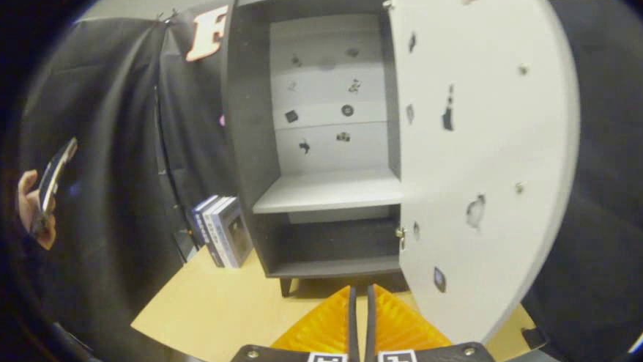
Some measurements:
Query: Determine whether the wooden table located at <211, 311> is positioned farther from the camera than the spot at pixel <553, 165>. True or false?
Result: true
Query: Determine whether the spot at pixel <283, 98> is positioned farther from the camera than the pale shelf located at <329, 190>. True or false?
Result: true
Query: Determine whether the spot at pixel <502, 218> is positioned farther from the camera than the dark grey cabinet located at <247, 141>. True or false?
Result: false
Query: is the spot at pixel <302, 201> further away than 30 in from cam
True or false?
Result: false
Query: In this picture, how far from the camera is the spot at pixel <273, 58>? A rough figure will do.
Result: approx. 65 cm
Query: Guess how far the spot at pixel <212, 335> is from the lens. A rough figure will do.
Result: approx. 45 cm
